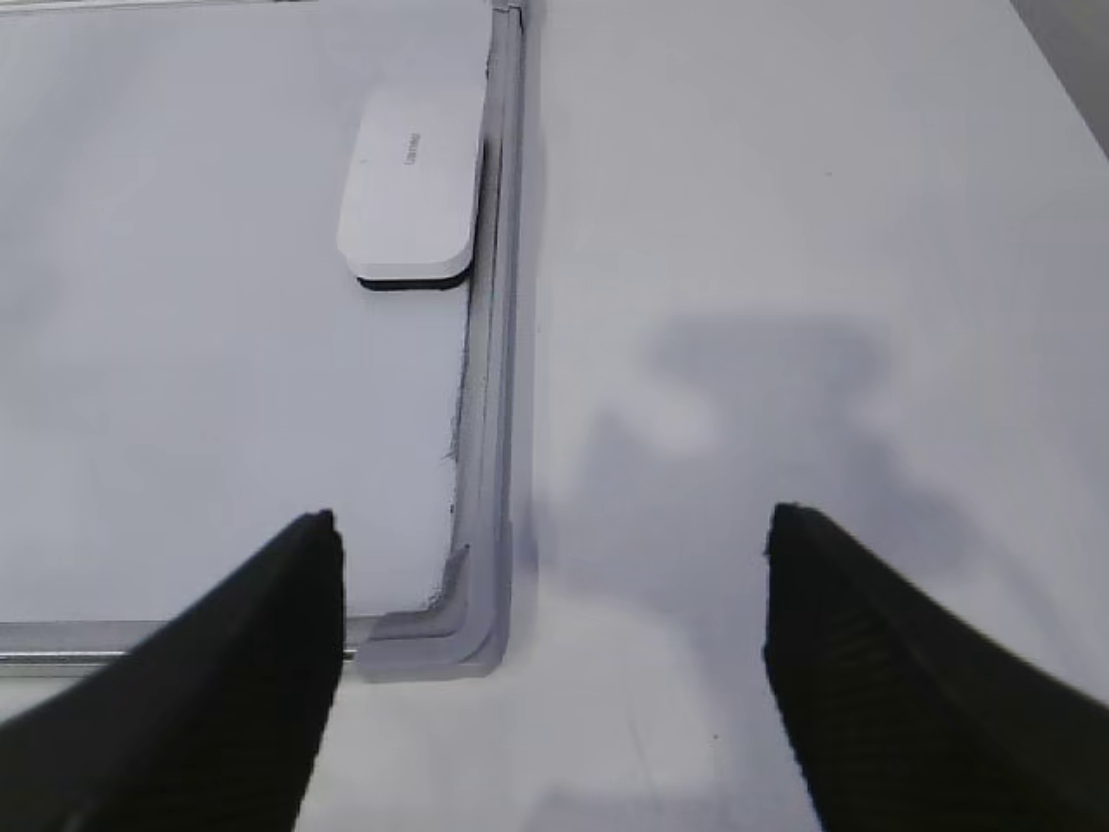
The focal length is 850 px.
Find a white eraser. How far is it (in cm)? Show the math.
Position in the image: (409, 200)
Edge pixels: (348, 175), (476, 187)
Apparent span = √((476 - 348)² + (187 - 175)²) = 129 px
Physical span ≈ 6.2 cm
Distance = focal length × physical span / apparent span = 850 × 6.2 / 129 = 40.9 cm
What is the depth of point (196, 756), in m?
0.07
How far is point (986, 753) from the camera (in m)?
0.07
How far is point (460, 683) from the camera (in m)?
0.30
